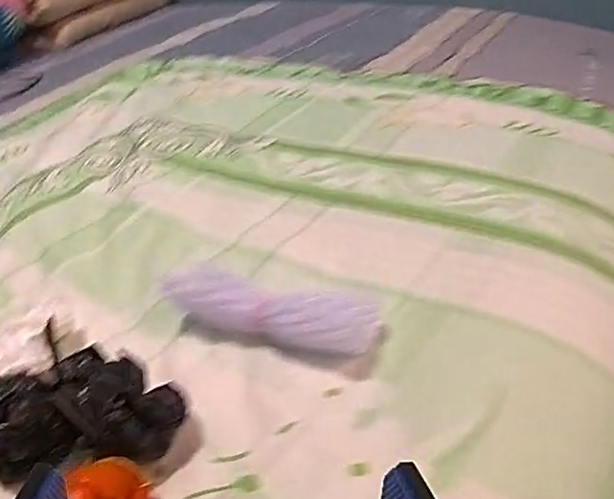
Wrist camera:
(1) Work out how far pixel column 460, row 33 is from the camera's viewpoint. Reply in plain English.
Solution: The depth is 1277 mm.
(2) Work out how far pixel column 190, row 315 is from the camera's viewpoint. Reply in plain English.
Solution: The depth is 428 mm.
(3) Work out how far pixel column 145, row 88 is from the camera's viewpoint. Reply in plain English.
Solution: The depth is 948 mm.
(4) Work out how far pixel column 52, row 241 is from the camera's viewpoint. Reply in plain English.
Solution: The depth is 550 mm.
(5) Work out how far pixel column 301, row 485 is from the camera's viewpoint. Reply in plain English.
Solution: The depth is 281 mm.
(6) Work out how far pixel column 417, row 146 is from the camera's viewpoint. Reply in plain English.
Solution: The depth is 614 mm.
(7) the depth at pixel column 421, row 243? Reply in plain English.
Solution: I'd estimate 459 mm.
